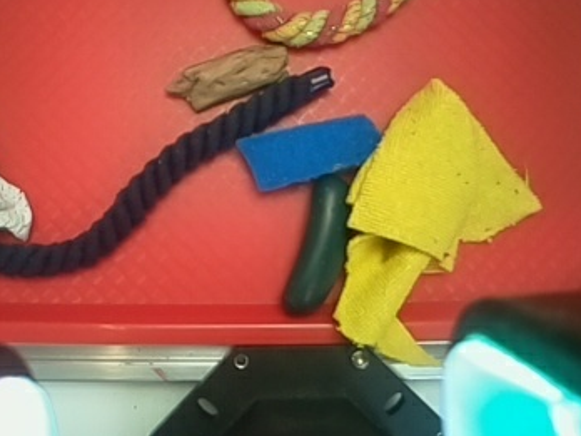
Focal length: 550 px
The photo places the blue sponge at [309, 151] at a depth of 27.6 cm.
The distance from point [428, 223] to the yellow cloth at [429, 196] is 1.3 cm.
The wood chip at [229, 77] and point [206, 370] sit about 15.2 cm from each other.
The wood chip at [229, 77] appears at a camera distance of 28.1 cm.
The z-distance from the camera to the yellow cloth at [429, 196] is 26.7 cm.
The camera depth at point [154, 24] is 29.1 cm.
In camera coordinates, point [551, 164] has a depth of 30.5 cm.
